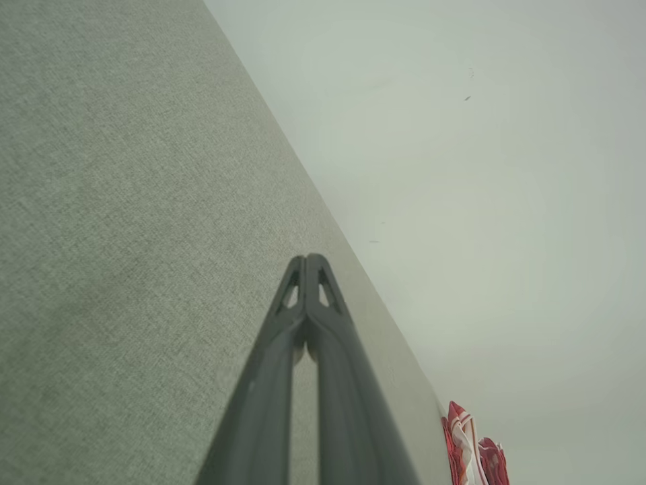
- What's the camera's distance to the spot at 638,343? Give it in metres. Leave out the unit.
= 0.776
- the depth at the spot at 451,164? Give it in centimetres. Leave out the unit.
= 60.1
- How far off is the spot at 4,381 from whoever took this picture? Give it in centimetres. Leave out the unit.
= 10.3
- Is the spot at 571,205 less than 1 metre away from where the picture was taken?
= Yep.
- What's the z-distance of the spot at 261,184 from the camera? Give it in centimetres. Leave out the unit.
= 33.2
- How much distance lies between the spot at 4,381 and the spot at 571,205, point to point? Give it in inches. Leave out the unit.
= 31.0
